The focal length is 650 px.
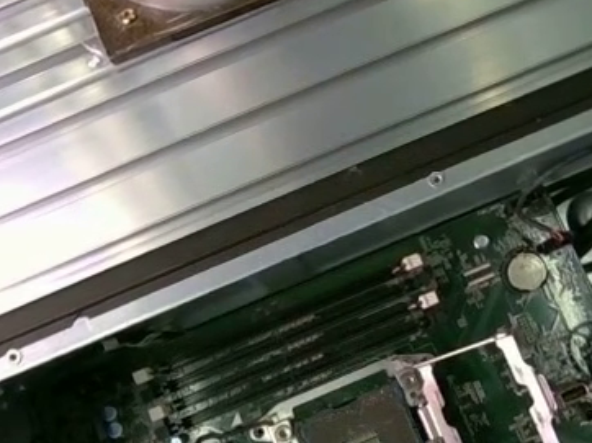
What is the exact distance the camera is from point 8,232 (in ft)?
1.264

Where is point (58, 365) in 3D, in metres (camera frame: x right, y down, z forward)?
(-0.106, 0.064, 0.290)

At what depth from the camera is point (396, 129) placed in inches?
14.65

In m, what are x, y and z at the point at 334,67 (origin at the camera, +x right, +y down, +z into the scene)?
(0.023, -0.088, 0.385)

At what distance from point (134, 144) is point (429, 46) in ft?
0.591

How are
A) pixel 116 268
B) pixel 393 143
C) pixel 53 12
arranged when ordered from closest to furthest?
pixel 116 268 < pixel 393 143 < pixel 53 12

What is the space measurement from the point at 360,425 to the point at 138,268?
0.174 m

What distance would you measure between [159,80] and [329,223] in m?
0.232

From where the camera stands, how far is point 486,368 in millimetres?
325

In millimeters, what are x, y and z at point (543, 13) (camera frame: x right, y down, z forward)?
(144, -120, 377)

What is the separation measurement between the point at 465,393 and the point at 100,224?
225 mm

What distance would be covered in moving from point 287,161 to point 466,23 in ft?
0.433

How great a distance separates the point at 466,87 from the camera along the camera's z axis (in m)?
0.373

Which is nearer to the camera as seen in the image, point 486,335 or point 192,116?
point 486,335

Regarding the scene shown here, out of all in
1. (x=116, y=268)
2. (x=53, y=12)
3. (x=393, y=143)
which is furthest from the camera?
(x=53, y=12)

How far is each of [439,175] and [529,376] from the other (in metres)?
0.129

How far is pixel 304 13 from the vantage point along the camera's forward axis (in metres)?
0.393

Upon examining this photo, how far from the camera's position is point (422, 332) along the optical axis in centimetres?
33.1

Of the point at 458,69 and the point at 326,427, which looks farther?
the point at 458,69

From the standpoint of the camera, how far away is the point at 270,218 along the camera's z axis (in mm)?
197

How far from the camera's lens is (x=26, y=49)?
0.404 m

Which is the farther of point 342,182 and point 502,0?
point 502,0

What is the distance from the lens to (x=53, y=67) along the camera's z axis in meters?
0.401
